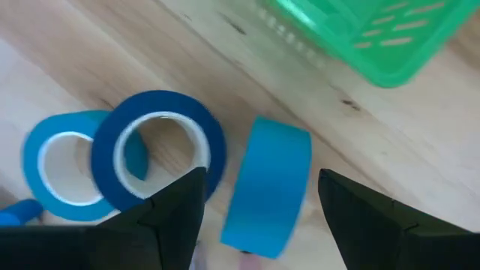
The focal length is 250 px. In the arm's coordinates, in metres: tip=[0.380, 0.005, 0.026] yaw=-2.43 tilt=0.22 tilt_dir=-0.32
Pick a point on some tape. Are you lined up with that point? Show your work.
Tape: pixel (268, 184)
Spot straight below the gripper: (264, 177)
Gap right in the image ~ 0.002 m
Gap up in the image ~ 0.001 m
Image right, in the arm's axes = (cos(yaw), sin(yaw)) = (cos(-2.43), sin(-2.43)) = (-0.757, -0.653)
Image up, in the arm's axes = (-sin(yaw), cos(yaw)) = (0.653, -0.757)
Move = gap right * image right + gap up * image up = 0.002 * (-0.757, -0.653) + 0.001 * (0.653, -0.757) = (-0.001, -0.002) m
Target = tip + move = (0.380, 0.005) + (-0.001, -0.002) = (0.379, 0.003) m
Length of the move = sqrt((-0.001)**2 + (-0.002)**2) = 0.002 m
Lined up (within 0.02 m)? 0.002 < 0.02, so yes
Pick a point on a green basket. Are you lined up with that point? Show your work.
Green basket: pixel (375, 34)
Spot straight below the gripper: (264, 177)
Gap right in the image ~ 0.049 m
Gap up in the image ~ 0.065 m
Image right, in the arm's axes = (cos(yaw), sin(yaw)) = (cos(-2.43), sin(-2.43)) = (-0.757, -0.653)
Image up, in the arm's axes = (-sin(yaw), cos(yaw)) = (0.653, -0.757)
Move = gap right * image right + gap up * image up = 0.049 * (-0.757, -0.653) + 0.065 * (0.653, -0.757) = (0.005, -0.081) m
Target = tip + move = (0.380, 0.005) + (0.005, -0.081) = (0.385, -0.076) m
Length of the move = sqrt(0.005**2 + (-0.081)**2) = 0.081 m
Lined up (within 0.02 m)? 0.081 >= 0.02, so no
